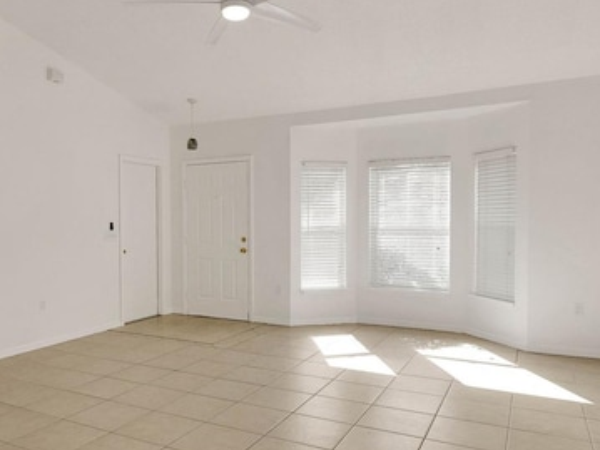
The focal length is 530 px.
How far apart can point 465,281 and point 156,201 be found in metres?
3.96

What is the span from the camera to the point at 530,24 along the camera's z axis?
4.31m

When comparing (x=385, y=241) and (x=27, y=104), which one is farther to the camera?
(x=385, y=241)

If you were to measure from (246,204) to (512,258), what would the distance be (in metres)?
3.03

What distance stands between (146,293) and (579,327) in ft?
15.8

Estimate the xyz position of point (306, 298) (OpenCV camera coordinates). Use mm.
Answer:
(54, 901, 6526)

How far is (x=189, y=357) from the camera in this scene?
4.98 metres

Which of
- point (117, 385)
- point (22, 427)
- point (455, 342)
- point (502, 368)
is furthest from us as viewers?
point (455, 342)

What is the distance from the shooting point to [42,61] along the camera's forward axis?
5.12m

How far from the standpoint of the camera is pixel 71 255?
5.50m

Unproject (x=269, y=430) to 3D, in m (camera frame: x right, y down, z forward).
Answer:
(-0.20, 1.29, 3.31)

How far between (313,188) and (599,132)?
2.90 m

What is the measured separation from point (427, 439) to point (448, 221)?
341cm

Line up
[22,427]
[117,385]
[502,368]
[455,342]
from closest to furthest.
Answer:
1. [22,427]
2. [117,385]
3. [502,368]
4. [455,342]

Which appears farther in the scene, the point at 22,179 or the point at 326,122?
the point at 326,122

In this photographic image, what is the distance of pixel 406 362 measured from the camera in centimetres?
500

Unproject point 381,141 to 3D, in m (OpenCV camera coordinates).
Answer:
(0.95, -1.00, 6.56)

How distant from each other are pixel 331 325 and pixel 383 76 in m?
2.96

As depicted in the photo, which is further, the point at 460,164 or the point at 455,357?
the point at 460,164

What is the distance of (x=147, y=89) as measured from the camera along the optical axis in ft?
19.7

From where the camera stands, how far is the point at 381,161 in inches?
259

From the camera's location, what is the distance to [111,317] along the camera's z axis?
20.0 feet

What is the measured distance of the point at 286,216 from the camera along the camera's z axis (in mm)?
6449
